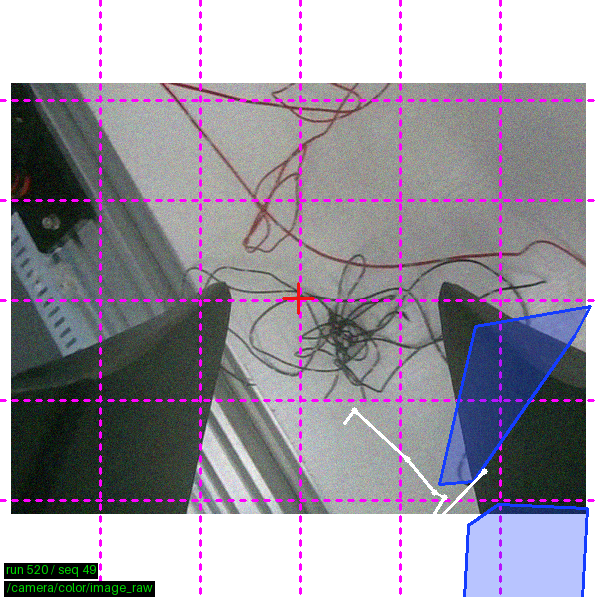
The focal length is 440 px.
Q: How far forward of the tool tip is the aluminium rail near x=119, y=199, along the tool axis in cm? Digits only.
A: 18.0
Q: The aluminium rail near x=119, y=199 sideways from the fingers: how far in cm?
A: left 17.7
